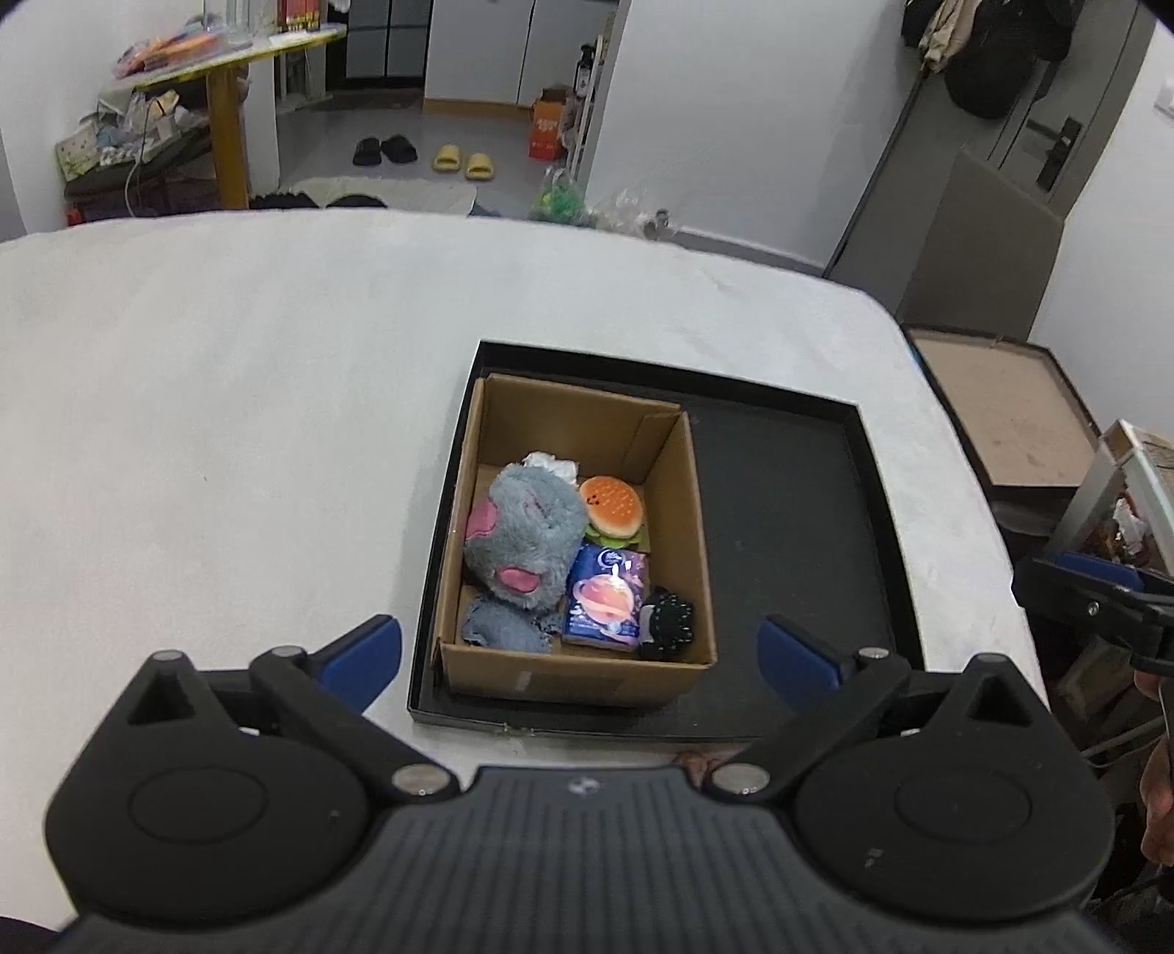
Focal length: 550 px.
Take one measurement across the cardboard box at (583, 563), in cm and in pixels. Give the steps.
Physical span ≈ 21.4 cm
Edge pixels: (567, 701), (605, 392)
Span in the image = √((605 - 567)² + (701 - 392)²) = 311 px
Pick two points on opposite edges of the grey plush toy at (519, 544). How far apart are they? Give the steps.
Physical span ≈ 9.4 cm
Edge pixels: (497, 597), (551, 473)
Span in the image = √((551 - 497)² + (597 - 473)²) = 135 px
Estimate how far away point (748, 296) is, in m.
0.727
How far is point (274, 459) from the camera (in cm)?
42.7
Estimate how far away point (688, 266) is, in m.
0.751
